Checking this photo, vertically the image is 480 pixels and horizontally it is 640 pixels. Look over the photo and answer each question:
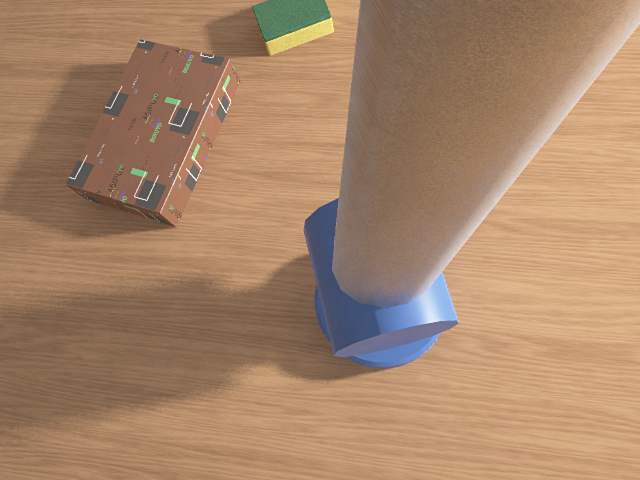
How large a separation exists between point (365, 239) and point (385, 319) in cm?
12.2

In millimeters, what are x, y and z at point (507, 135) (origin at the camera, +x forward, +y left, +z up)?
(167, -60, 33)

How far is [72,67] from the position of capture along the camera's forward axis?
742 mm

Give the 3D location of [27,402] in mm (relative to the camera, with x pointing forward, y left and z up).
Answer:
(597, 335, -186)

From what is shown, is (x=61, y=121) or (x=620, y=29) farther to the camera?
(x=61, y=121)

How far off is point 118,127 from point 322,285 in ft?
1.21

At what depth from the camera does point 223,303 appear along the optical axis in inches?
23.72

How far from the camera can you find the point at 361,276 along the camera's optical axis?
0.34m

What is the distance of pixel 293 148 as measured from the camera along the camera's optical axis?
2.143ft

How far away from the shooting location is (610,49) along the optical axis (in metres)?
0.14

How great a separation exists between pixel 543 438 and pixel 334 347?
0.25m

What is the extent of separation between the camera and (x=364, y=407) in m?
0.55

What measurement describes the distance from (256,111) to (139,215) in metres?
0.20

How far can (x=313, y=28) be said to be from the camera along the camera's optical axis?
679 millimetres

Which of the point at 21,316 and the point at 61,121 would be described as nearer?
the point at 21,316

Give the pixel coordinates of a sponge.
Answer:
[292,22]

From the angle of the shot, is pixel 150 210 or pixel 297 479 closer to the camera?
pixel 297 479

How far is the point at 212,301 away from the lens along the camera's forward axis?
1.985 feet
